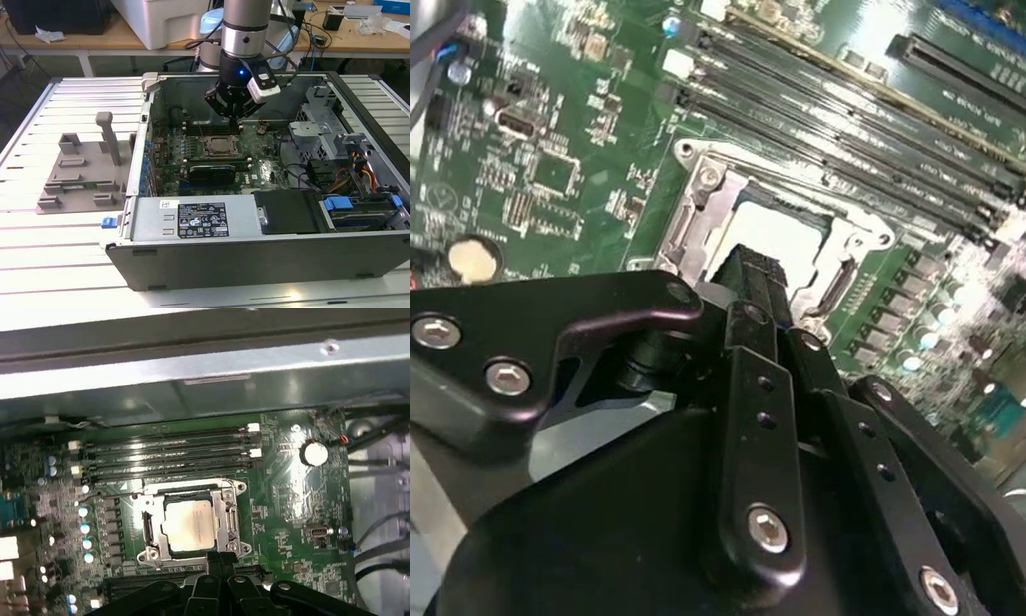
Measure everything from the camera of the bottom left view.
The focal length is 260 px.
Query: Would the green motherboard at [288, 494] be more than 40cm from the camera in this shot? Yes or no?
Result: no
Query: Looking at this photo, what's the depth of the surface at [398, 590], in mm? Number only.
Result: 244
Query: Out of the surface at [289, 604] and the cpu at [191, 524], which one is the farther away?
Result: cpu at [191, 524]
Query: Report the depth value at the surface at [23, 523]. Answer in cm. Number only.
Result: 22.9
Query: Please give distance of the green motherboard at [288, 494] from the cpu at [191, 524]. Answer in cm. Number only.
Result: 9.0
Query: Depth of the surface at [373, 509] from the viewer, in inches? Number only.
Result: 9.4
